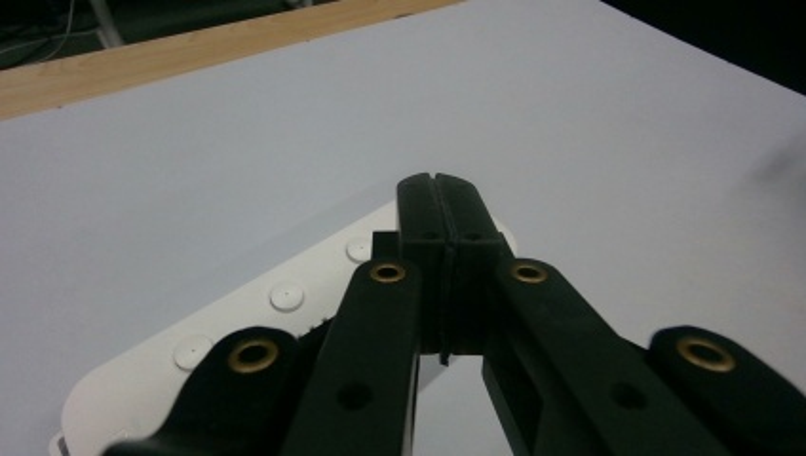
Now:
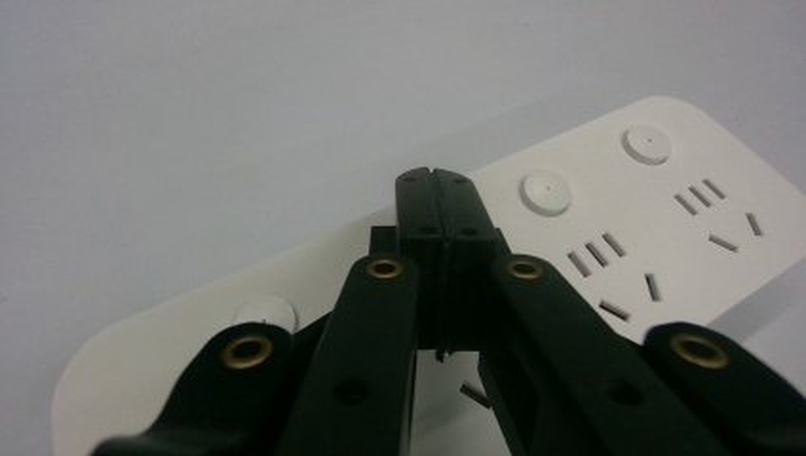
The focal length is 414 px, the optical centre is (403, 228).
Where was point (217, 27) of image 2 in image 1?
[129, 161]
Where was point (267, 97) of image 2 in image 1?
[175, 210]
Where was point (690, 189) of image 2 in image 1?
hidden
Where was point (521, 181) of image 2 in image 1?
[344, 248]
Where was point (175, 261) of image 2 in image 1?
[118, 335]
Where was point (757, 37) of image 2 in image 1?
[512, 129]
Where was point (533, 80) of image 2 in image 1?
[367, 175]
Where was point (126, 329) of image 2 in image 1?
[101, 372]
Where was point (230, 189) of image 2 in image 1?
[154, 279]
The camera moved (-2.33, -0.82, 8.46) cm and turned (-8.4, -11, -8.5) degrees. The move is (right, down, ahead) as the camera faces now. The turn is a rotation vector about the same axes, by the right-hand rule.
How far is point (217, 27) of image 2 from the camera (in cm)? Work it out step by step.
Match in image 1: (129, 161)
Lens distortion: small
With the camera's turn undone = (129, 161) rotated by (8.4, 11, 8.5) degrees = (239, 74)
Disparity in y = 74 - 27 = 47 px
Pixels from centre = 74 - 228 = -154 px
Depth = (focal length · move down - pixels from centre · move ahead) / disparity = (414 · (-0.82) - (-154) · 8.46) / 47 = (-339.48 - (-1302.84)) / 47 = 963.36 / 47 = 20.5 cm
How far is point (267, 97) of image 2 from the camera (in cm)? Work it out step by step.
Match in image 1: (175, 210)
Lens distortion: small
With the camera's turn undone = (175, 210) rotated by (8.4, 11, 8.5) degrees = (275, 126)
Disparity in y = 126 - 97 = 29 px
Pixels from centre = 126 - 228 = -102 px
Depth = (focal length · move down - pixels from centre · move ahead) / disparity = (414 · (-0.82) - (-102) · 8.46) / 29 = (-339.48 - (-862.92)) / 29 = 523.44 / 29 = 18.0 cm
